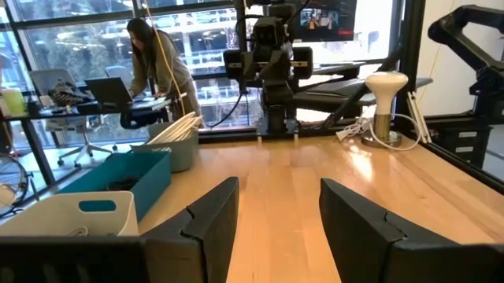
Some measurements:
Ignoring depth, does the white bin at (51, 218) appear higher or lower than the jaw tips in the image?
lower
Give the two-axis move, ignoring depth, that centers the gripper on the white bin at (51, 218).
left 291 mm, then down 161 mm
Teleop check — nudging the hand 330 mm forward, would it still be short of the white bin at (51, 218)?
no
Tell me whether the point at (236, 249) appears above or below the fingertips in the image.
below
